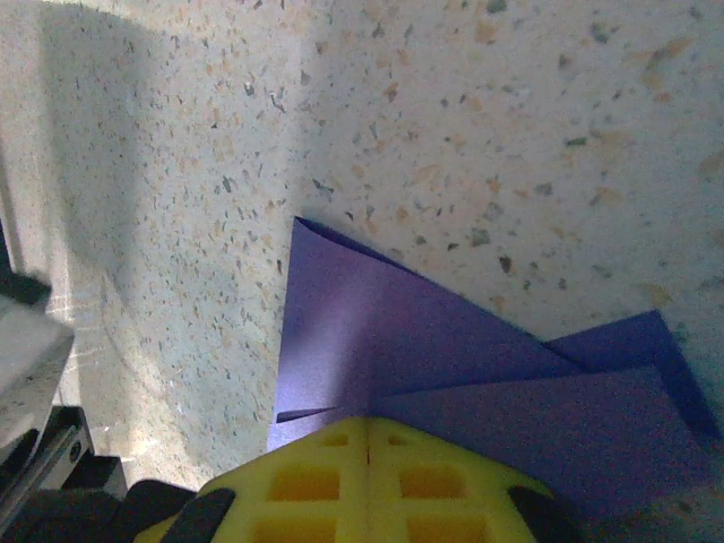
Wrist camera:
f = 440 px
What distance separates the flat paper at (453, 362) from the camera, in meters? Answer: about 0.075 m
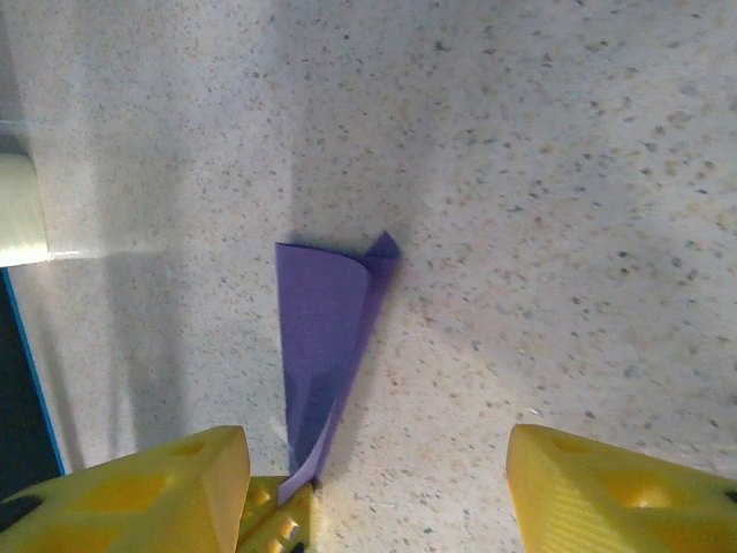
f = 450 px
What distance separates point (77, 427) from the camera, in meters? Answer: about 0.551 m
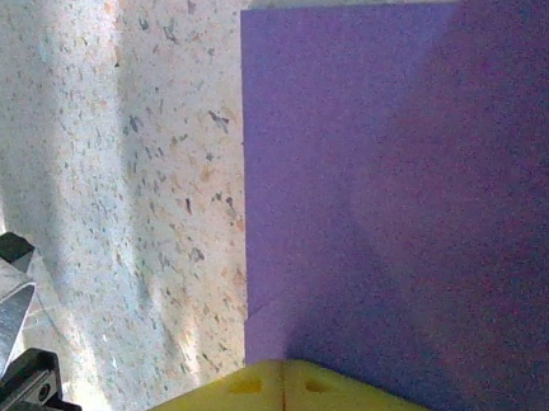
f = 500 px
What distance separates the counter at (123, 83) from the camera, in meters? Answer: about 0.127 m
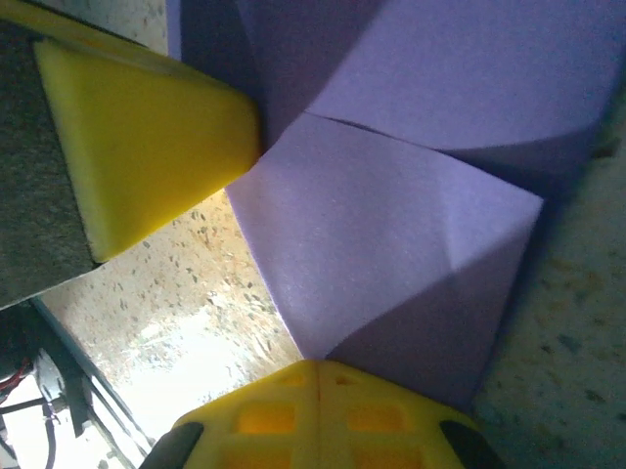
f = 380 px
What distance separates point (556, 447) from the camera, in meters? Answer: about 0.062 m
